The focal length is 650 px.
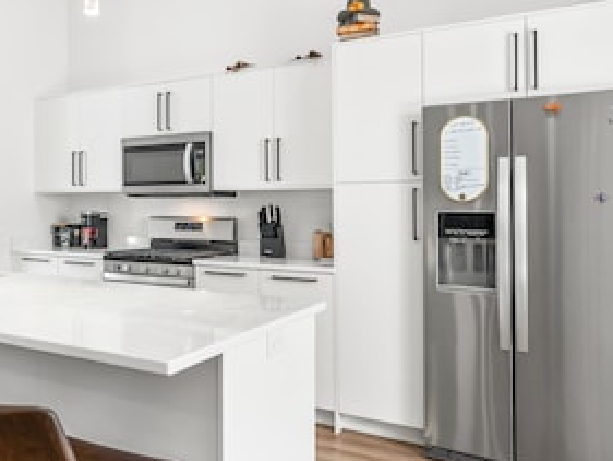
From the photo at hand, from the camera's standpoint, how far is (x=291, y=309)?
2084 mm

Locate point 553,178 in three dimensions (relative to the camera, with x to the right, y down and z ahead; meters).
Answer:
(1.05, -0.23, 3.15)

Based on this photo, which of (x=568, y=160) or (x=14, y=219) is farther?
(x=14, y=219)

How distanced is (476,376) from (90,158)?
3144 mm

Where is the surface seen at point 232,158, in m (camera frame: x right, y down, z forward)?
(-0.51, -0.48, 4.33)

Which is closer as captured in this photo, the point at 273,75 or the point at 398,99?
the point at 398,99

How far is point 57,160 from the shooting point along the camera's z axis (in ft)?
16.2

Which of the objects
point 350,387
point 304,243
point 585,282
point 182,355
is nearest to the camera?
point 182,355

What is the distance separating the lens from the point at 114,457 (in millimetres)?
1644

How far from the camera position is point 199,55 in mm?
4849

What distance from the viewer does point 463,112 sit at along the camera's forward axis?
331 centimetres

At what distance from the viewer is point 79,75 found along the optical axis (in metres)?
5.33

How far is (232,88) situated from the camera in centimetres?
430

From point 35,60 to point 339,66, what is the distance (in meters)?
2.77

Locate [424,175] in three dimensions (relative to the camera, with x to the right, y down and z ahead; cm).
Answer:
(55, -27, 341)

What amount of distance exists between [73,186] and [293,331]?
3405mm

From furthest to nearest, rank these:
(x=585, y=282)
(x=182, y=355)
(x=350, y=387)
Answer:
(x=350, y=387) → (x=585, y=282) → (x=182, y=355)

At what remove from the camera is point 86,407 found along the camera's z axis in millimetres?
1844

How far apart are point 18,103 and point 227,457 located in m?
4.15

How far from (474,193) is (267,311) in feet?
5.21

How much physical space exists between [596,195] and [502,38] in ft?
2.82

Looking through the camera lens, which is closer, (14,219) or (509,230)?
(509,230)

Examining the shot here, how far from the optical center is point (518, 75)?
3.31 m
